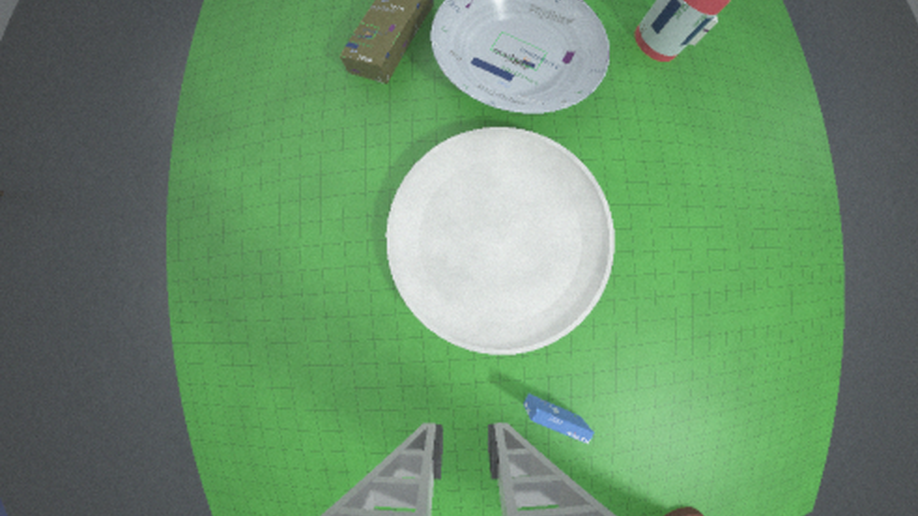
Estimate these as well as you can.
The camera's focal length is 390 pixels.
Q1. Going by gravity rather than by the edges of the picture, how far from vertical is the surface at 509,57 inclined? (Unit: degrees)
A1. 90 deg

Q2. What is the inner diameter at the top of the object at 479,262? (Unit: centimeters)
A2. 19.3 cm

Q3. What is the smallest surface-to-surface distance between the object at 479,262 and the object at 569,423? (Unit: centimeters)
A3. 4.5 cm

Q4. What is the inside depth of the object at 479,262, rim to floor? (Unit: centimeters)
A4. 1.6 cm

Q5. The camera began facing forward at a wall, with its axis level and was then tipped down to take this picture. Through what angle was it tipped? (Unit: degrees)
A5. 87 deg

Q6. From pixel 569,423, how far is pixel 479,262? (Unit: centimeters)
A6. 16.2 cm

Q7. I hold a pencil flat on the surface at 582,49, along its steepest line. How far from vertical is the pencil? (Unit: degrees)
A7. 47 deg

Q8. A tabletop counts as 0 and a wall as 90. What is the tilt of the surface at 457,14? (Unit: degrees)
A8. 47 deg

